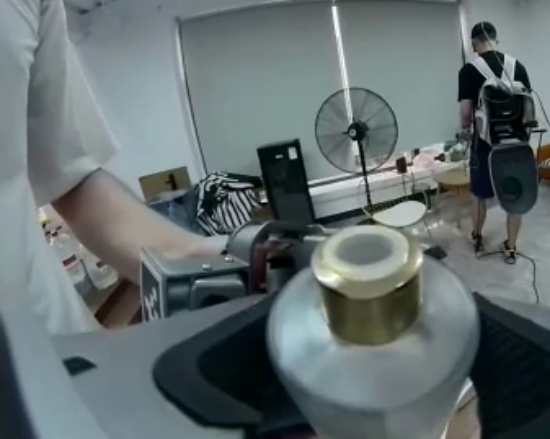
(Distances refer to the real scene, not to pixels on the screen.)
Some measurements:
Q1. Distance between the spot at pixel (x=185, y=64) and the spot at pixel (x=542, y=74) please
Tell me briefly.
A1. Estimated: 15.5 feet.

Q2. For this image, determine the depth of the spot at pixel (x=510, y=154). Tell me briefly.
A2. I'd say 3.0 feet.

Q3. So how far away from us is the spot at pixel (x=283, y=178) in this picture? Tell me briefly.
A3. It's 7.6 feet away.

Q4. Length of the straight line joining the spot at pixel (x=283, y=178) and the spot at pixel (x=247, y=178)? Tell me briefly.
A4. approx 1.4 feet

